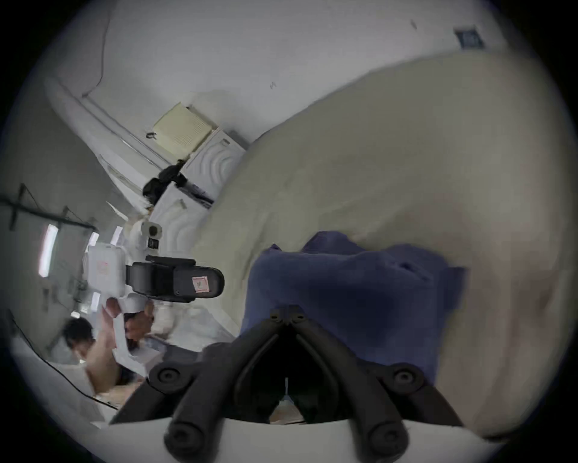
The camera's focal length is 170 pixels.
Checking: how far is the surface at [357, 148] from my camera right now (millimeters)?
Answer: Roughly 244 mm
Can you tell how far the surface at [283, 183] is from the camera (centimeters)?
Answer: Roughly 37.4 cm
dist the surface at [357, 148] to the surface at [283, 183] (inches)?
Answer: Roughly 7.2 in
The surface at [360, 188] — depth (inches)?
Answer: Roughly 8.0 in
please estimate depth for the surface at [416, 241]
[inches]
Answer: Roughly 4.9 in
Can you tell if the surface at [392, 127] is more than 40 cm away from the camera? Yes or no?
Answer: No
